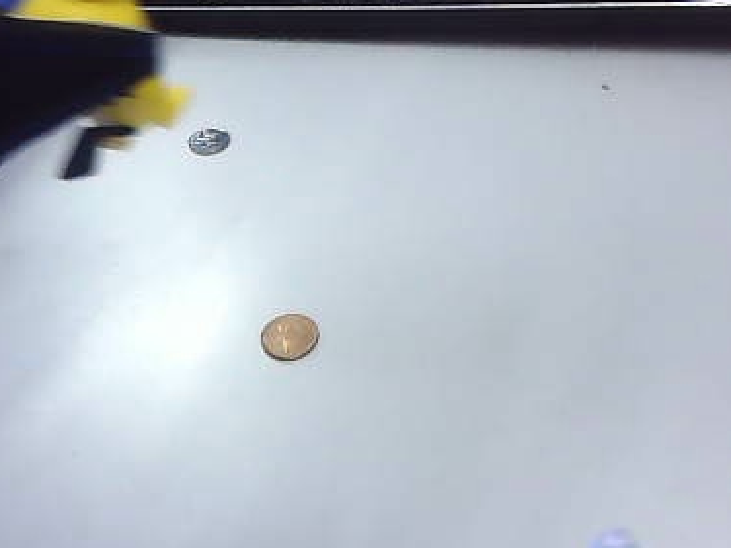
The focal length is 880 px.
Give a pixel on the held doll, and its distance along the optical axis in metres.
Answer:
(90, 2), 0.212 metres

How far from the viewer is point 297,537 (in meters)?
0.257

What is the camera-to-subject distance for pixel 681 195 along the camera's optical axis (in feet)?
1.112

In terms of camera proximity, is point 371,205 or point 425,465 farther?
point 371,205

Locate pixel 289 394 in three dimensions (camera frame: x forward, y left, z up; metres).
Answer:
(0.291, 0.025, -0.039)

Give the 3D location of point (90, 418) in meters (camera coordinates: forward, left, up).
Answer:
(0.291, 0.090, -0.047)

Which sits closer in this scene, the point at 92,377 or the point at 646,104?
the point at 92,377

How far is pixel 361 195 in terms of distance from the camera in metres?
0.356

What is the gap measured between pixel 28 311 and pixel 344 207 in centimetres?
12.6

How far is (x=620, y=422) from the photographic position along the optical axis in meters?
0.274

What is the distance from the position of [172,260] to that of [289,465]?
0.346 ft

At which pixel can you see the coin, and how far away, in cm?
[287, 338], 30.7 cm

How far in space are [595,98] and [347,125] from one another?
0.356 ft

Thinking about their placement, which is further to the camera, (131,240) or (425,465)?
(131,240)

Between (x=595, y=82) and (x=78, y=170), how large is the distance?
0.243 m

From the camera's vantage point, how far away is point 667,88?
387 mm

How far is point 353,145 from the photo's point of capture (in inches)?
14.95

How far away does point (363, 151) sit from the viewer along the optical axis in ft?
1.233

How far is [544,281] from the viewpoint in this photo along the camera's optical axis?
12.41 inches
